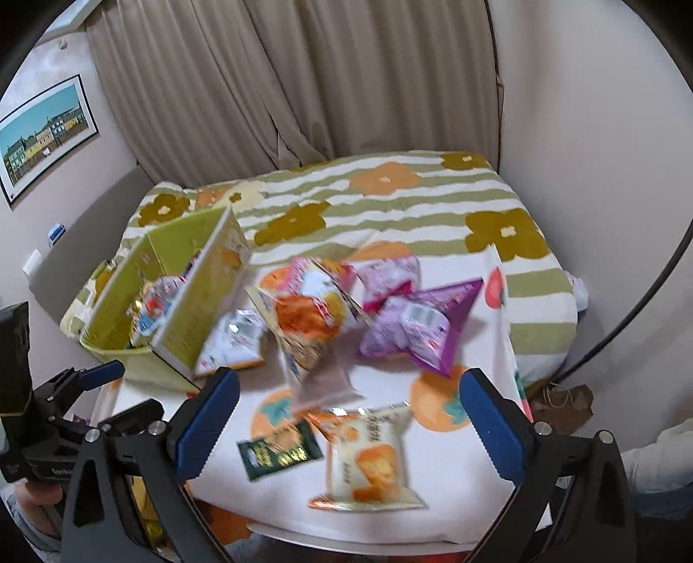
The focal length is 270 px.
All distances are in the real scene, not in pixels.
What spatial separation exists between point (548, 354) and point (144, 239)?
2.910 ft

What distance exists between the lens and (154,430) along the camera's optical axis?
0.061m

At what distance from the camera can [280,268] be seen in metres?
0.445

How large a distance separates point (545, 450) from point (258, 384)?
0.318 meters

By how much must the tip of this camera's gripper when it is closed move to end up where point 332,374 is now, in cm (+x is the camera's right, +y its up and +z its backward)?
(-1.7, -4.8, -14.6)

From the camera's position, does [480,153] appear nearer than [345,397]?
No

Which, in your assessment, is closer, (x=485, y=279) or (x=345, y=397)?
(x=345, y=397)

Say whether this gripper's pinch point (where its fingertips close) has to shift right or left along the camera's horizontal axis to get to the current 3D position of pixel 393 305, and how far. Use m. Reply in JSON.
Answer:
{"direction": "right", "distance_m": 0.045}

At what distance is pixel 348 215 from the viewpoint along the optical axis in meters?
0.817

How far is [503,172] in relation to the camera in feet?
3.327

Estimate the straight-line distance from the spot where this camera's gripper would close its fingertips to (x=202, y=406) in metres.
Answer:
0.073

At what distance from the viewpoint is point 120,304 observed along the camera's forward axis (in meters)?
0.362

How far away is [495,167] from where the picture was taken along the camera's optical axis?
105.8 centimetres

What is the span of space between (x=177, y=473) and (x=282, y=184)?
1.179 meters

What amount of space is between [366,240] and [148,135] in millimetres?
1525

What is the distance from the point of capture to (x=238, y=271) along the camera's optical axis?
421 millimetres

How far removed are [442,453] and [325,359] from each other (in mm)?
161

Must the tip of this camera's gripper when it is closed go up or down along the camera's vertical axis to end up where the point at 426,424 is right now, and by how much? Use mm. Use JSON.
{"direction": "down", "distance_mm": 95}

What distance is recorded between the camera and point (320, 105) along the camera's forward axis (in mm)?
1005

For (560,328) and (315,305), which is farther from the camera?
(560,328)

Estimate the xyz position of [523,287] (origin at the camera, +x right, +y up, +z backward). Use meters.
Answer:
(0.396, 0.018, -0.499)

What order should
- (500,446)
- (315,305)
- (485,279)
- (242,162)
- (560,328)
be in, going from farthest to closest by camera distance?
(242,162)
(560,328)
(485,279)
(315,305)
(500,446)

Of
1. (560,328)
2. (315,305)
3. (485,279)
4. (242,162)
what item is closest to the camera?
(315,305)

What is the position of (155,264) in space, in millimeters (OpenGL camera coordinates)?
(-409, 66, -456)

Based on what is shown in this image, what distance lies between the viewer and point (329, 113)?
1.063 m

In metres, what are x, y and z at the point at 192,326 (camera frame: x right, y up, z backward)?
(-0.196, -0.039, -0.296)

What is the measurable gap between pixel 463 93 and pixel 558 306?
1054 millimetres
